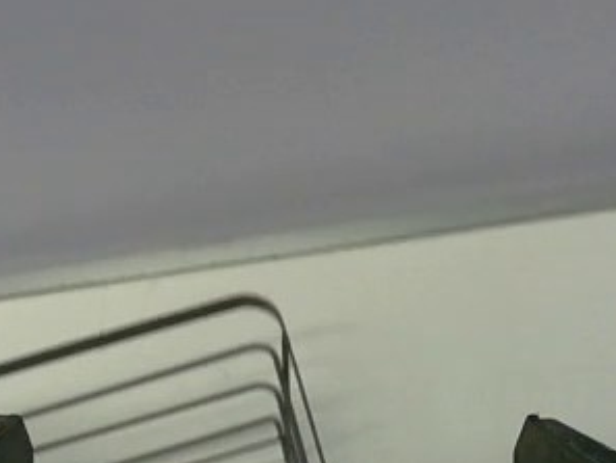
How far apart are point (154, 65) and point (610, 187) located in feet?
1.080

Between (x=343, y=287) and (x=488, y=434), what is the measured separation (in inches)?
5.69

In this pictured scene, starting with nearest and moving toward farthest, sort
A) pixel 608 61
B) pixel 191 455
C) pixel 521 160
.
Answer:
pixel 191 455 → pixel 608 61 → pixel 521 160

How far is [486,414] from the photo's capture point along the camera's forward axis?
1.573 ft

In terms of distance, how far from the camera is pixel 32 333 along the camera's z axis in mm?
575

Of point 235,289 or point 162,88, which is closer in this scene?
point 162,88

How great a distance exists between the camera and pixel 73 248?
2.036 ft

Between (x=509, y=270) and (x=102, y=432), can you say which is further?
(x=509, y=270)

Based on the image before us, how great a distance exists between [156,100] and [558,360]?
0.977 feet

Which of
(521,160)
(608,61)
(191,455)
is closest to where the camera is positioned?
(191,455)

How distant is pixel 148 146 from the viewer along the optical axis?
0.555 meters

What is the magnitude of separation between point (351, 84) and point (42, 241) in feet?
0.862

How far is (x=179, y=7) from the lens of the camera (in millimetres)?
482

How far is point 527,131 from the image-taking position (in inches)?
22.44

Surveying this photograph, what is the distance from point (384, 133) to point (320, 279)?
107mm

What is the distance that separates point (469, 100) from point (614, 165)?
129 mm

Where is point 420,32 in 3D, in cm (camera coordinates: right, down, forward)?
(6.6, -11.7, 50.6)

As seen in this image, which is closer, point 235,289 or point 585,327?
point 585,327

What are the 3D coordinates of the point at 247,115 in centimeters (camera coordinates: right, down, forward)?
(-3.9, -7.4, 54.2)

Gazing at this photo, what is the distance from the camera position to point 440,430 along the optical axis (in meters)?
0.476

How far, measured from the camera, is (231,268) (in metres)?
0.590

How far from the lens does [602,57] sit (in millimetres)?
529

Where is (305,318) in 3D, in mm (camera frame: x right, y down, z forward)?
(-2, 59, 544)
